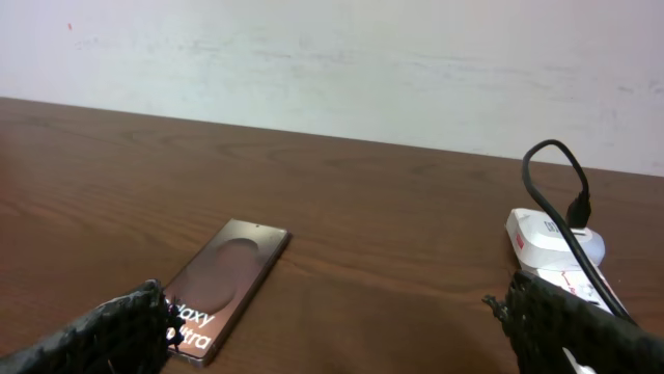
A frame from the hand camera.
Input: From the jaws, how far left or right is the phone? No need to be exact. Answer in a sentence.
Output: The lateral offset of the phone from the gripper fingertips is 107 millimeters to the left.
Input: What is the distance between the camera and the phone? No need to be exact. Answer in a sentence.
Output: The distance between the lens and the phone is 307 millimeters.
